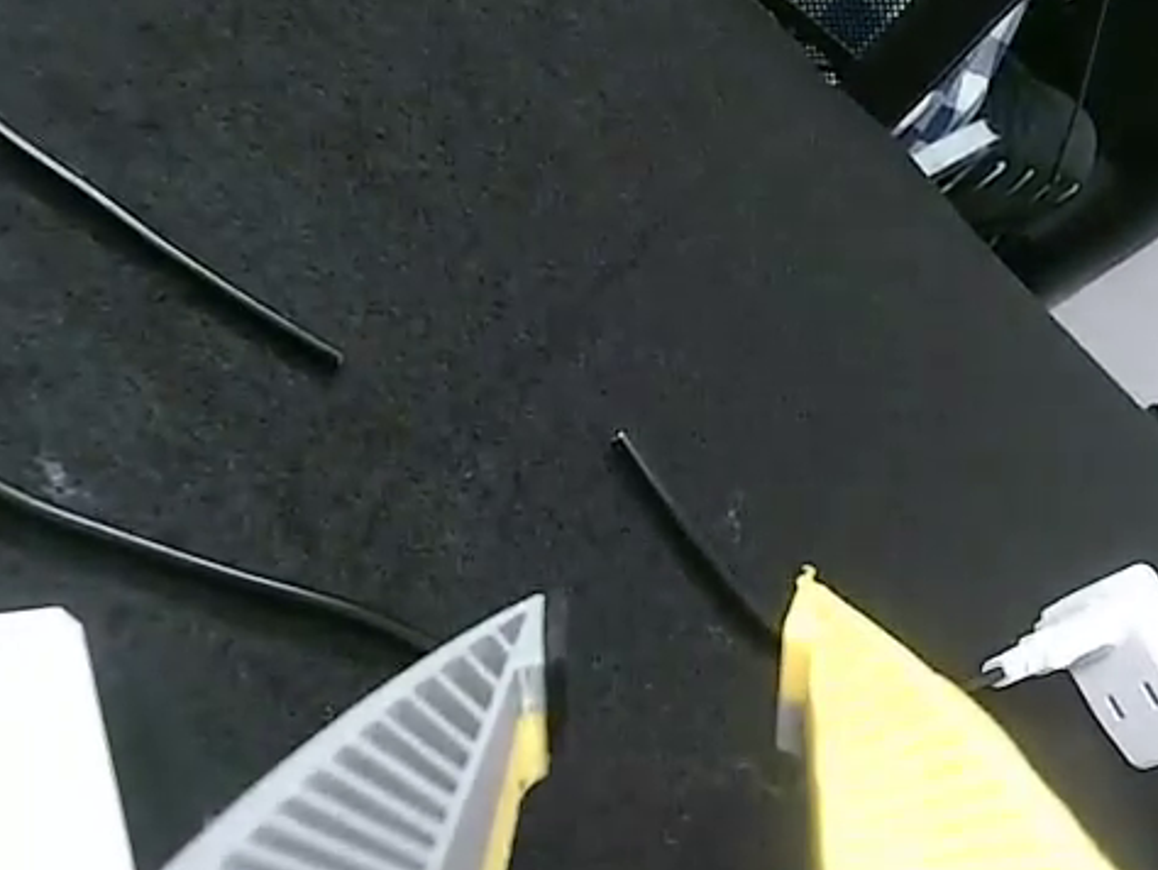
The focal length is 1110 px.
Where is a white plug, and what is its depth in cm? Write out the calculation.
Location: (1120, 636)
Edges: (1060, 600), (1153, 766)
Span in the image = √((1153 − 1060)² + (766 − 600)²) = 190 px
Real span ≈ 5.0 cm
Depth = focal length × real span ÷ span in the image = 1110 × 5.0 ÷ 190 = 29.2 cm
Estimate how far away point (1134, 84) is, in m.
1.470
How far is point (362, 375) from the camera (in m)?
0.220
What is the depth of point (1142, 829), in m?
0.294
